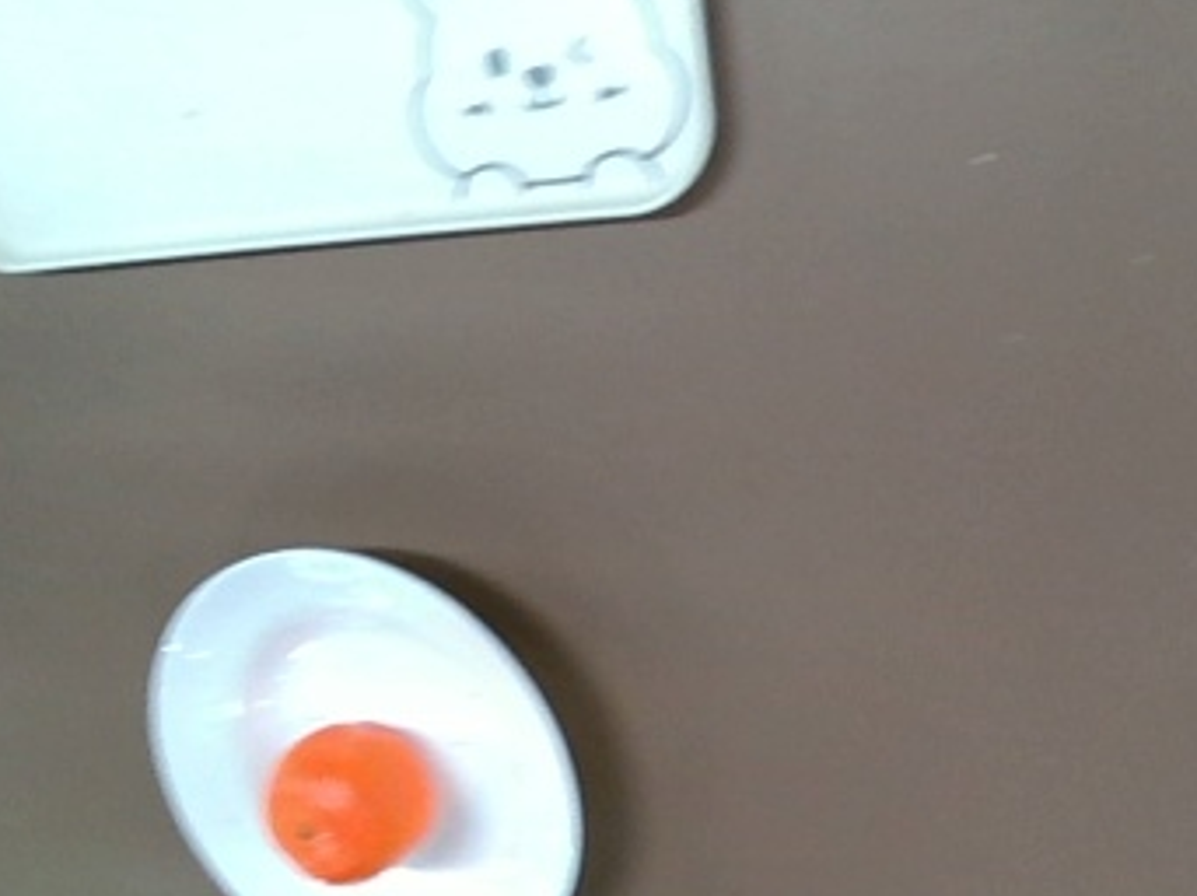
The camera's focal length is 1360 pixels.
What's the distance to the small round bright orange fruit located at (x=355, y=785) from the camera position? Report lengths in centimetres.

60.0 cm.

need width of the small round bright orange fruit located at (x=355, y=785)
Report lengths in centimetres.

7.5 cm.

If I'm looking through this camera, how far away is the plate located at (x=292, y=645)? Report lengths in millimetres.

636 mm.

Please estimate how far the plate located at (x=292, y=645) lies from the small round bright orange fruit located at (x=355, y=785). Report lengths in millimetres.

82 mm.

